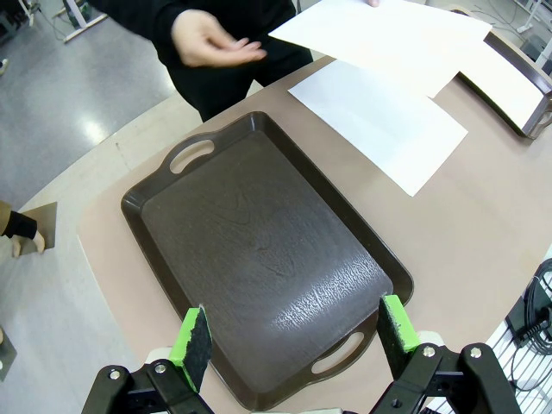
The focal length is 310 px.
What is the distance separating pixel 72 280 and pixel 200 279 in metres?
1.354

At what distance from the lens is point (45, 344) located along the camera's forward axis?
4.081 feet

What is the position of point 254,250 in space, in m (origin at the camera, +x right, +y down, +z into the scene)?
(-0.027, 0.060, 0.451)

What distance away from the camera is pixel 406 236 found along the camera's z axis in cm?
45.1

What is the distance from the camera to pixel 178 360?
0.301ft

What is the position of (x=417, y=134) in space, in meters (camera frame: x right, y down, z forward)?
(0.267, -0.138, 0.519)

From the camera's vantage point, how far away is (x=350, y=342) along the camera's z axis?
392 millimetres

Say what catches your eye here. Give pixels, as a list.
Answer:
- wrists [177,34]

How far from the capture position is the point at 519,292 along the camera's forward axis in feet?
1.308

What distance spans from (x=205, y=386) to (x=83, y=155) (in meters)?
1.769

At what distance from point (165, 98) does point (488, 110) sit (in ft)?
5.713

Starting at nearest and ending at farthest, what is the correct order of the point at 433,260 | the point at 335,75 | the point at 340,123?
the point at 433,260 → the point at 340,123 → the point at 335,75

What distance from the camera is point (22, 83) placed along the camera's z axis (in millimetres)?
2068

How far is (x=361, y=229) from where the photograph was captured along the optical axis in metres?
0.440

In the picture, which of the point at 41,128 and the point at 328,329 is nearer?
the point at 328,329

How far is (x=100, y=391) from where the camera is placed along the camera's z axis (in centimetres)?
7.1

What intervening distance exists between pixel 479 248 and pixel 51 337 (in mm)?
1838

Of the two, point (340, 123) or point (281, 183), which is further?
point (340, 123)
